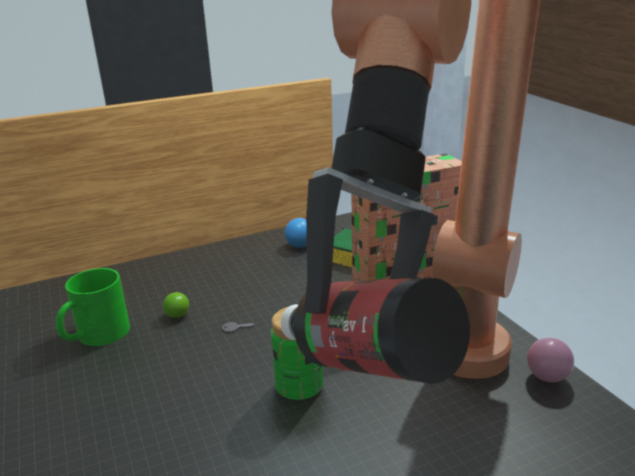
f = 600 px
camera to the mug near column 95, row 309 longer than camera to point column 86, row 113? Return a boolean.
False

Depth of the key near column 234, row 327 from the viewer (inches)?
35.5 inches.

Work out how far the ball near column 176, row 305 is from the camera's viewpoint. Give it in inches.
36.0 inches.

